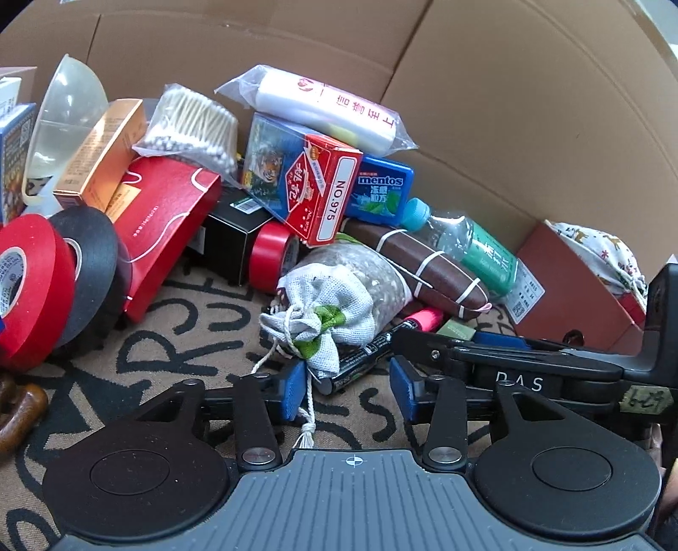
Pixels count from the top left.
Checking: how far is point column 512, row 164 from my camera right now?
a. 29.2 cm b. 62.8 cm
a
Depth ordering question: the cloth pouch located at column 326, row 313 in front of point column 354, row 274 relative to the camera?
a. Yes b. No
a
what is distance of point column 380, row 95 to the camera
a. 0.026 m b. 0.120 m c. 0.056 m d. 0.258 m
d
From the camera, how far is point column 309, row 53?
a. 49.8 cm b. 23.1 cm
b
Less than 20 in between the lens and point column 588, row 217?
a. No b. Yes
b
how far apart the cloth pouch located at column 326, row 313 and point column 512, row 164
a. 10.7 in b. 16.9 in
a
